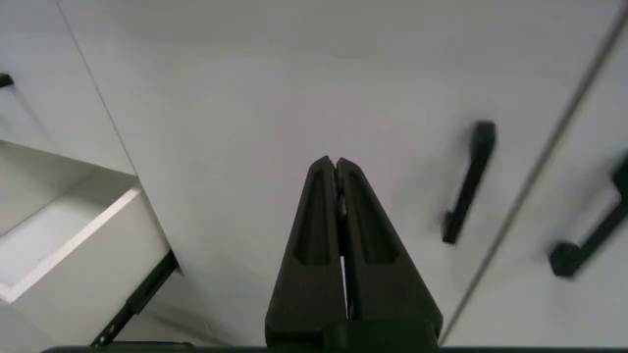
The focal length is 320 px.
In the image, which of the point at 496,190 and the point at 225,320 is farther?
the point at 225,320

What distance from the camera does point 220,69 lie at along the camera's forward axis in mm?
248

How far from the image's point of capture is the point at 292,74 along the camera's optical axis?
229 millimetres

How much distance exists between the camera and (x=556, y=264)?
23.4cm

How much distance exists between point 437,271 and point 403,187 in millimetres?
104

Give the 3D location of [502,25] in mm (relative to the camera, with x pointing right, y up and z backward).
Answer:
(103, 81, -170)

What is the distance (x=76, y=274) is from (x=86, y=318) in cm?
6.7

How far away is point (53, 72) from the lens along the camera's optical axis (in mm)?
323

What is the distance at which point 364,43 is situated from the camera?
0.654 ft

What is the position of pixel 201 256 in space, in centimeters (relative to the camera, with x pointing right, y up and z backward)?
(-15.8, -11.6, -45.6)

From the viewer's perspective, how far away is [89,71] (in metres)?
0.30

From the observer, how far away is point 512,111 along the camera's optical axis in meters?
0.20

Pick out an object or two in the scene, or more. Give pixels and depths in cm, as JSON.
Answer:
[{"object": "white cabinet door", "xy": [294, 88], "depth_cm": 23.6}]

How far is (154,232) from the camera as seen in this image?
467 millimetres

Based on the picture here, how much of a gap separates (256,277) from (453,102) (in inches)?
13.51

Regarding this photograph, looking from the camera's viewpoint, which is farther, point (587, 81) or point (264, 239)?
point (264, 239)

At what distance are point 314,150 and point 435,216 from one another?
0.376ft

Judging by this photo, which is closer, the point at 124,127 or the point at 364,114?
the point at 364,114
